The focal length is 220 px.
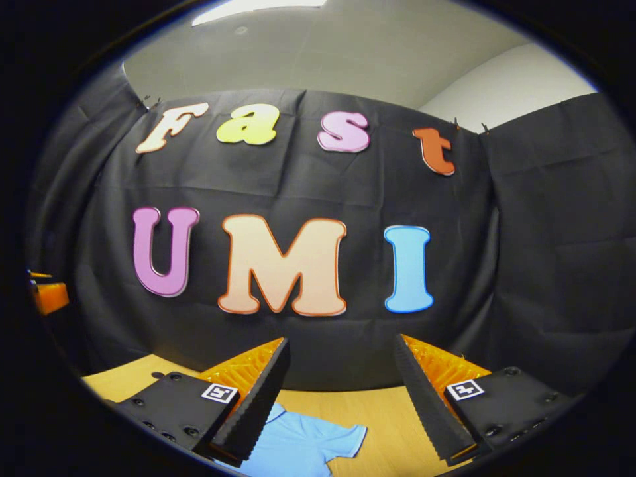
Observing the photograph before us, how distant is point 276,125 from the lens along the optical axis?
0.69 m

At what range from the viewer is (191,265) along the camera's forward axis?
21.39 inches

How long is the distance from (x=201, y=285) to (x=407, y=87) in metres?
3.20

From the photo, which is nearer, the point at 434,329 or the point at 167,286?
the point at 167,286

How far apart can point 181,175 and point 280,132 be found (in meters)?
0.39

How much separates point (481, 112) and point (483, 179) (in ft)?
4.23

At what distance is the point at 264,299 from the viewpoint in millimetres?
551

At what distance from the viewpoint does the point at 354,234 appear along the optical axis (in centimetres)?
62.7

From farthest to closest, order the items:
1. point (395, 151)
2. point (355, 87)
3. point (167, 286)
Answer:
point (355, 87), point (395, 151), point (167, 286)

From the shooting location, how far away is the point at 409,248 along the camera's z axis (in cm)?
62.2

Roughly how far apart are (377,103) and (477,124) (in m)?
1.24

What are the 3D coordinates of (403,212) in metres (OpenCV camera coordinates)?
(0.285, -0.099, 0.664)

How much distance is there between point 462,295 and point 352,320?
414 mm

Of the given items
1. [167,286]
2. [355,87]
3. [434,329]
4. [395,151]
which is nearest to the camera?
[167,286]

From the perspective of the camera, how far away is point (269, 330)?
54.2 centimetres

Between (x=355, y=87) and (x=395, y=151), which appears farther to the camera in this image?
(x=355, y=87)

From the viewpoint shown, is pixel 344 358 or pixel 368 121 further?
pixel 368 121

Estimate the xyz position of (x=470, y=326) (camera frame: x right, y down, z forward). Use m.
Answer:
(0.559, 0.375, 0.575)

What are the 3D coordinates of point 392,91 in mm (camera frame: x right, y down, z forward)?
(915, -2294, 2078)

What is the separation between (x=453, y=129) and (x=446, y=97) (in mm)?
1815

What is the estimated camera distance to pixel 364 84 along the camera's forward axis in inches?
79.06

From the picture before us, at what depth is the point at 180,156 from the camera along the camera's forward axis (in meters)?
0.57

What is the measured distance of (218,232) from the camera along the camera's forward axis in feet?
1.88
